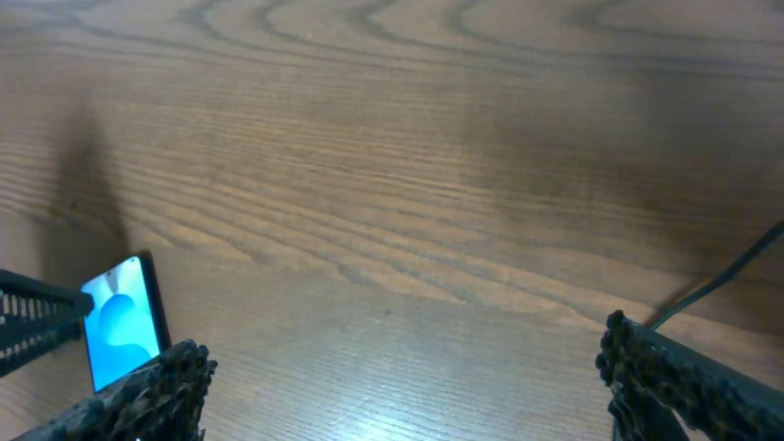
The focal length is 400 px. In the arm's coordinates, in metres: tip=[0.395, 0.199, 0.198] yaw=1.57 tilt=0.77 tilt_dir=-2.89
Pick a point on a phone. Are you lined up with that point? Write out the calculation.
Phone: pixel (126, 332)
Where the gripper would land if lowered vertically: (456, 352)
Offset right in the image ≈ -0.285 m
Offset up in the image ≈ 0.014 m
Image right, in the arm's axes = (cos(yaw), sin(yaw)) = (cos(1.57), sin(1.57)) = (0.001, 1.000)
Image up, in the arm's axes = (-sin(yaw), cos(yaw)) = (-1.000, 0.001)
Move = offset right × image right + offset up × image up = -0.285 × (0.001, 1.000) + 0.014 × (-1.000, 0.001) = (-0.014, -0.285) m
Goal = tip + move = (0.395, 0.199) + (-0.014, -0.285) = (0.381, -0.086) m
Distance to move = √((-0.014)² + (-0.285)²) = 0.285 m
Lined up (within 0.02 m)? 0.285 ≥ 0.02, so no
